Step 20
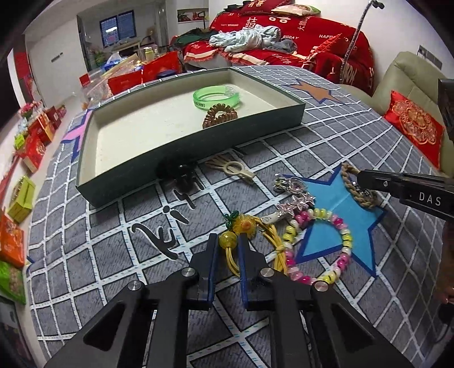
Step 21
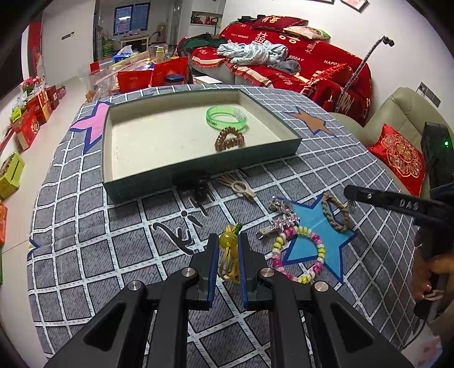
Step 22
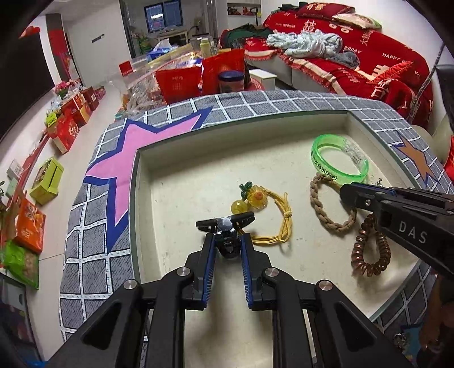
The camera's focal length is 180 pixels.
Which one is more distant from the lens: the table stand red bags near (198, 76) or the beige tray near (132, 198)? the table stand red bags
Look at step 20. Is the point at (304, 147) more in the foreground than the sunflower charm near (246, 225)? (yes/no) no
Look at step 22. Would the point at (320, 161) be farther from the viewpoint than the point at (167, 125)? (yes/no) no
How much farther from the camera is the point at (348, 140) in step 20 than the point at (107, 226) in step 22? 7 centimetres
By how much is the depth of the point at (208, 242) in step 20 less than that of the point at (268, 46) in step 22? 114 centimetres
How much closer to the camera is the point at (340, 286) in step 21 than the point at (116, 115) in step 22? 50 centimetres
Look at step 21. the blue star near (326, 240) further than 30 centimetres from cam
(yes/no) no
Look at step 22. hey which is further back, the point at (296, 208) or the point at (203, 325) the point at (296, 208)
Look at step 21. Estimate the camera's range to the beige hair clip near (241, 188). approx. 21 centimetres
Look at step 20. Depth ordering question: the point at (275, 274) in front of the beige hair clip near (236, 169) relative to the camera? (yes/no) yes
